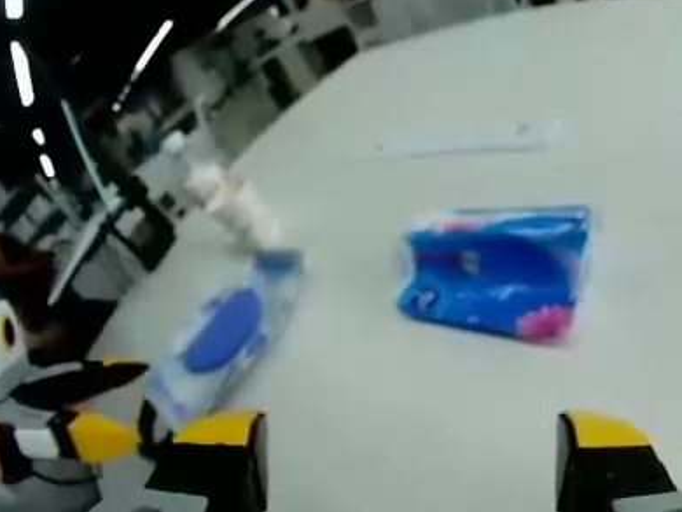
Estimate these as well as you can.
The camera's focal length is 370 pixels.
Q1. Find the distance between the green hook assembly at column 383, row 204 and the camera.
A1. I can't spot any green hook assembly.

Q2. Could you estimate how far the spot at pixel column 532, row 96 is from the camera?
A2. ~376mm.

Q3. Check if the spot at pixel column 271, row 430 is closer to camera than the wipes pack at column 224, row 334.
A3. Yes.

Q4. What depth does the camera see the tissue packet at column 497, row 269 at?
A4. ~233mm.

